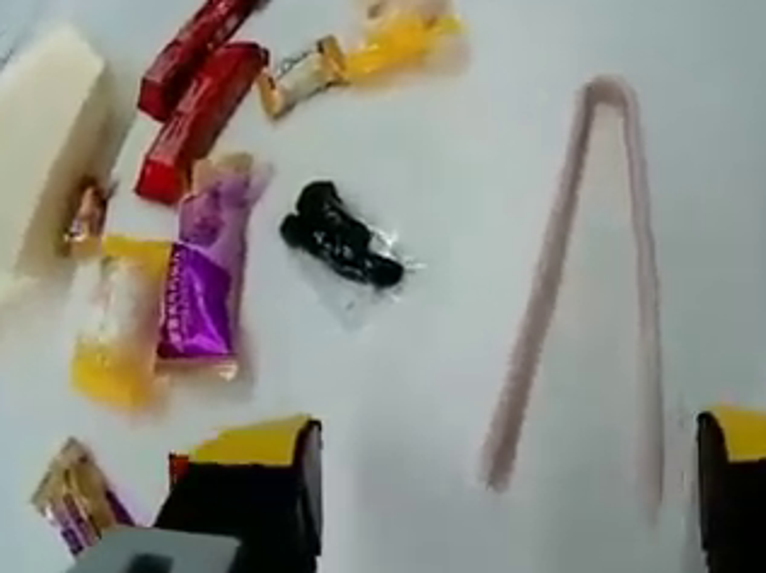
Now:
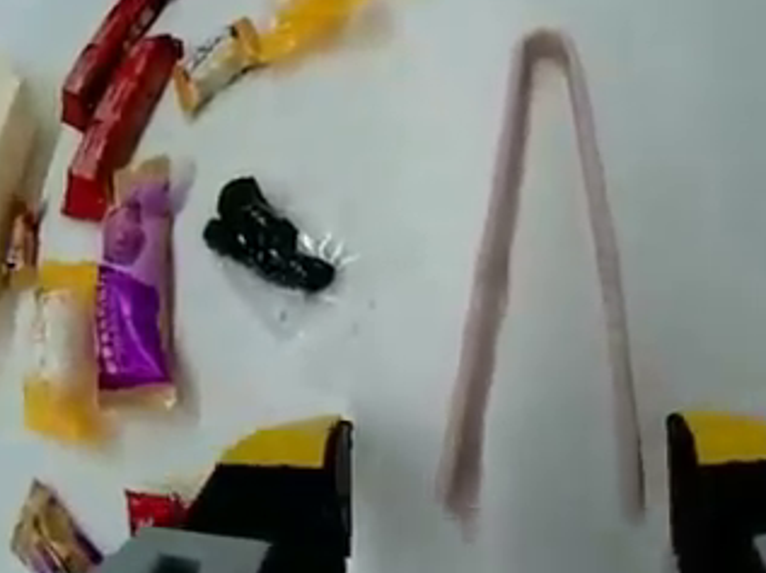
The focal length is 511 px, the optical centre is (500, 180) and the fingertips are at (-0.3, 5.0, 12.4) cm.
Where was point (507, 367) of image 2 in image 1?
[552, 367]
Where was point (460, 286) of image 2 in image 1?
[517, 294]
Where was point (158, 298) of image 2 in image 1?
[229, 280]
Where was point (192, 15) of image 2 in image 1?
[273, 25]
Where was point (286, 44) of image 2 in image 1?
[369, 65]
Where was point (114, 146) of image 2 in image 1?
[195, 138]
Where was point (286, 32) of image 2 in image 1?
[371, 54]
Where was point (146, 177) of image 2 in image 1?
[227, 171]
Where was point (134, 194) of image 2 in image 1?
[215, 184]
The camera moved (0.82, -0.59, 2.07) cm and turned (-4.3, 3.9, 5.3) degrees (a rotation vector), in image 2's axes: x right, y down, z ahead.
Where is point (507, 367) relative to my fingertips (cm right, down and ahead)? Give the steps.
In image 1: (552, 367)
Lens distortion: small
Corrected for the turn = (552, 367) rotated by (4.3, -3.9, -5.3) degrees = (531, 320)
Disparity in y = 320 − 367 = -47 px
Pixels from centre = 320 − 180 = 140 px
Depth = (focal length × move down − pixels from centre × move ahead) ÷ disparity = (511 × (-0.59) − 140 × 2.07) ÷ (-47) = (-301.49 − 289.8) ÷ (-47) = -591.29 ÷ (-47) = 12.6 cm
Right of the camera ≈ 0.2 cm
Down from the camera ≈ 4.8 cm
From the fingertips = (right, down, depth) − fingertips = (0.2, 4.8, 12.6) − (-0.3, 5.0, 12.4) = (0.5, -0.2, 0.2) cm
If I closed now, would that point be between the fingertips? yes
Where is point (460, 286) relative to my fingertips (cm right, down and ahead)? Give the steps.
In image 1: (517, 294)
Lens distortion: small
Corrected for the turn = (517, 294) rotated by (4.3, -3.9, -5.3) degrees = (491, 254)
Disparity in y = 254 − 286 = -32 px
Pixels from centre = 254 − 180 = 74 px
Depth = (focal length × move down − pixels from centre × move ahead) ÷ disparity = (511 × (-0.59) − 74 × 2.07) ÷ (-32) = (-301.49 − 153.18) ÷ (-32) = -454.67 ÷ (-32) = 14.2 cm
Right of the camera = (x − centre x) × depth ÷ focal length = (460 − 500) × 14.2 ÷ 511 = -1.1 cm
Down from the camera = (y − centre y) × depth ÷ focal length = (286 − 180) × 14.2 ÷ 511 = 2.9 cm
From the fingertips = (right, down, depth) − fingertips = (-1.1, 2.9, 14.2) − (-0.3, 5.0, 12.4) = (-0.8, -2.1, 1.8) cm
If I closed now, would that point be between the fingertips? no
